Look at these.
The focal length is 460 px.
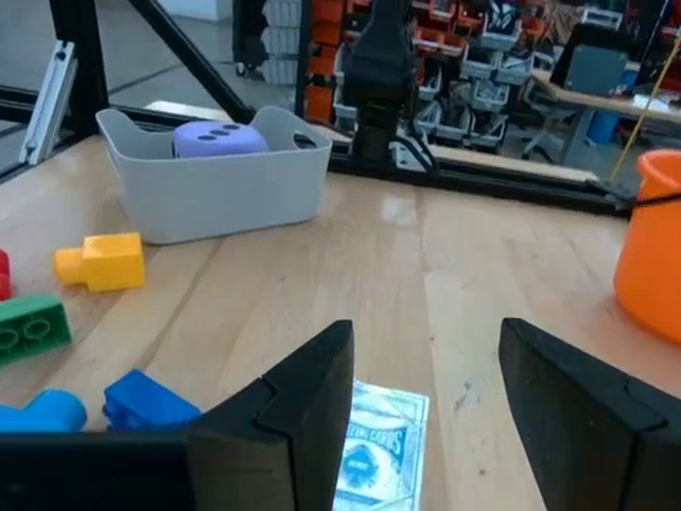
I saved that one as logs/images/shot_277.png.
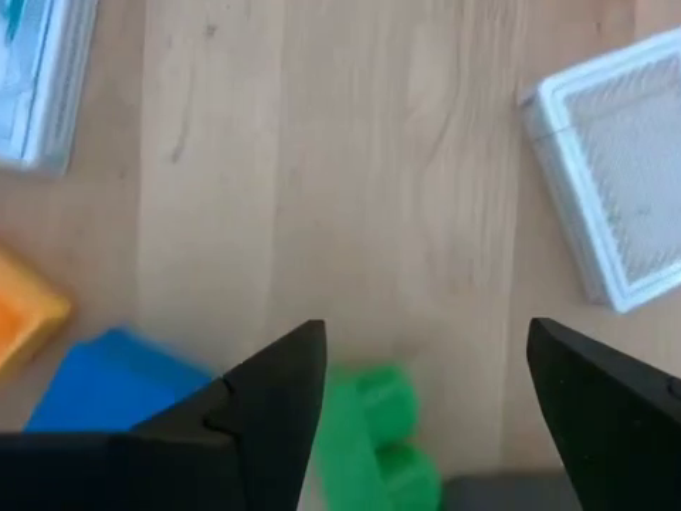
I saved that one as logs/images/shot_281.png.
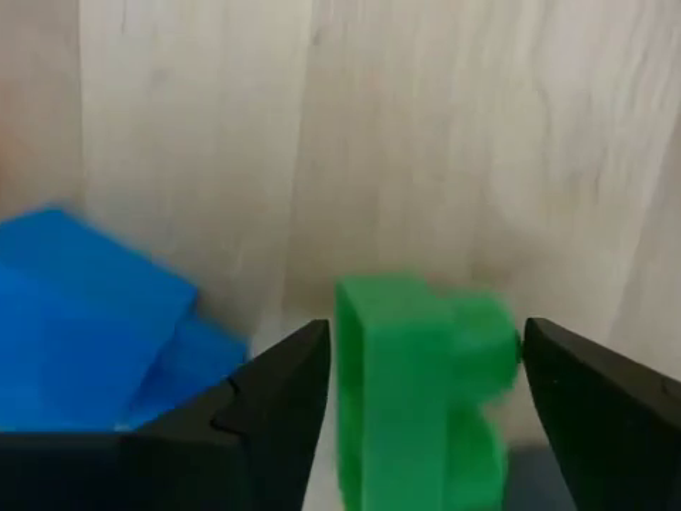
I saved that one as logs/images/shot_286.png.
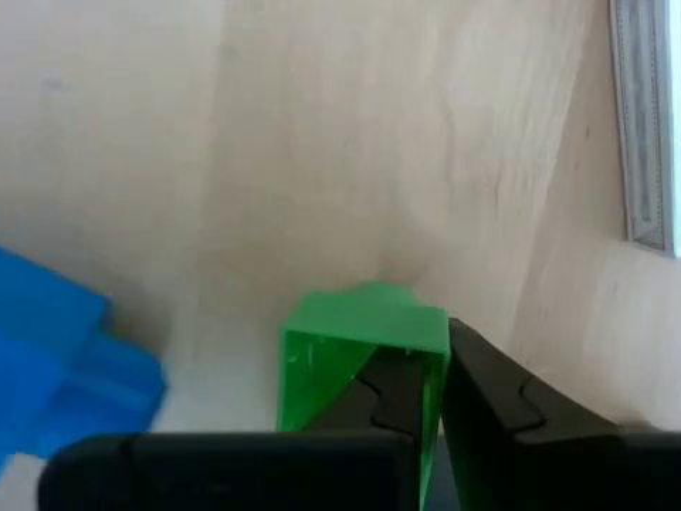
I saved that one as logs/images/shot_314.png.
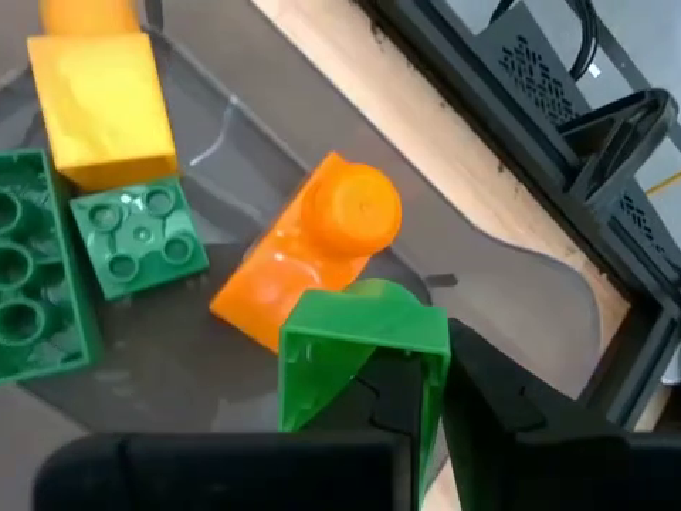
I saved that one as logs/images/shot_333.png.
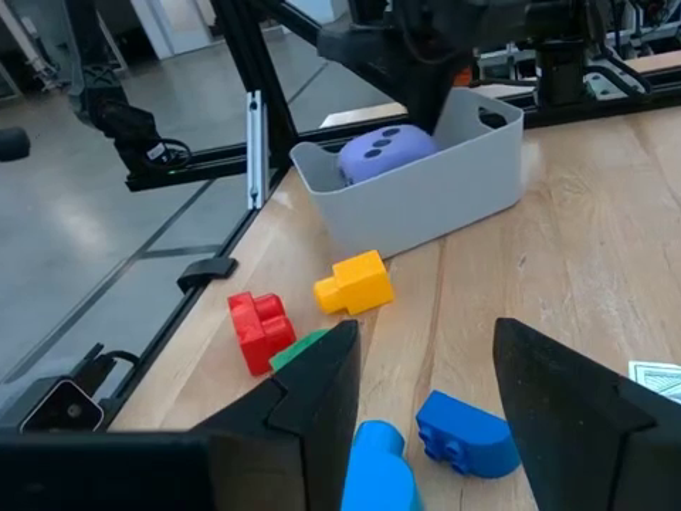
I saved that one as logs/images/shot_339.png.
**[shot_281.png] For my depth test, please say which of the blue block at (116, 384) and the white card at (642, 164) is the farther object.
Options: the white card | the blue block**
the white card

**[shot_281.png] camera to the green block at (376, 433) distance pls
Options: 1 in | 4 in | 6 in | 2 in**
6 in

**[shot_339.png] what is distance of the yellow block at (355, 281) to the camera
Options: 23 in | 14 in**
14 in

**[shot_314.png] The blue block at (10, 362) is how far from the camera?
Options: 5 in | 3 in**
3 in

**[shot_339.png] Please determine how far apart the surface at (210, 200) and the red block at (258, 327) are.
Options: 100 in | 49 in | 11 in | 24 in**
100 in

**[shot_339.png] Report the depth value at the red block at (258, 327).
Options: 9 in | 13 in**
13 in

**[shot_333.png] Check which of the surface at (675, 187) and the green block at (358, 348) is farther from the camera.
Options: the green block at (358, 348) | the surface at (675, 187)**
the surface at (675, 187)

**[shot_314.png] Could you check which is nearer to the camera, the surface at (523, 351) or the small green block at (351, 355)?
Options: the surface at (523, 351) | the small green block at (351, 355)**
the small green block at (351, 355)

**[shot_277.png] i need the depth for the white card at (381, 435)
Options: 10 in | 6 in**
10 in

